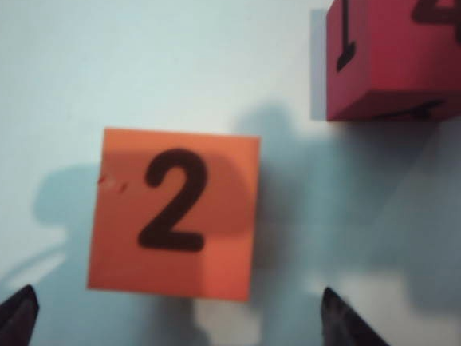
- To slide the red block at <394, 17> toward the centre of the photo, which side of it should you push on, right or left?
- right
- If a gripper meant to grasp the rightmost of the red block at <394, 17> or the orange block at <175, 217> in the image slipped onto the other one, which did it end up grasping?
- the orange block
